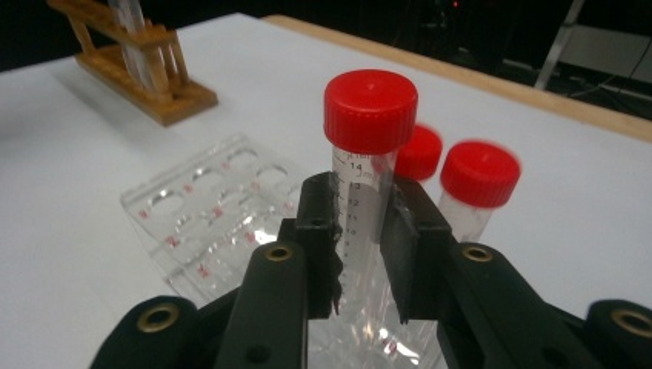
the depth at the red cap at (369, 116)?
about 0.058 m

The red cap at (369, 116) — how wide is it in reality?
about 0.017 m

